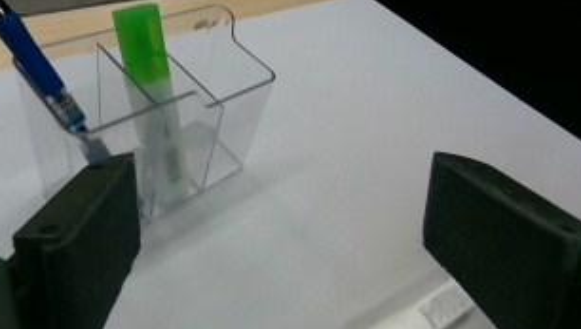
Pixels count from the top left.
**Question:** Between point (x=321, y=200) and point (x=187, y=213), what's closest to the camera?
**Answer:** point (x=187, y=213)

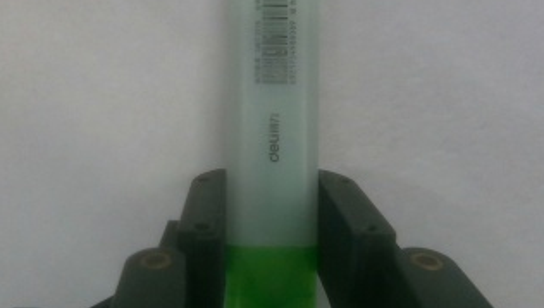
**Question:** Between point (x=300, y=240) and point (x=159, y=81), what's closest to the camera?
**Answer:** point (x=300, y=240)

